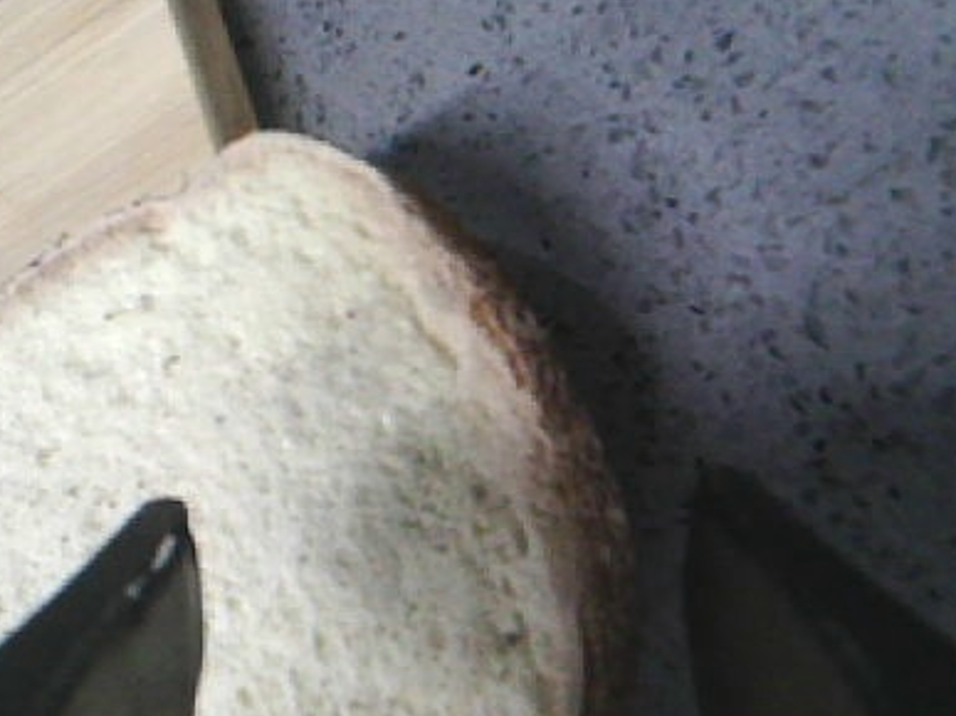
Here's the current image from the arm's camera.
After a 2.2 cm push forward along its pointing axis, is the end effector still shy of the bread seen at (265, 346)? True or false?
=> True
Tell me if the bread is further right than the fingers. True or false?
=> False
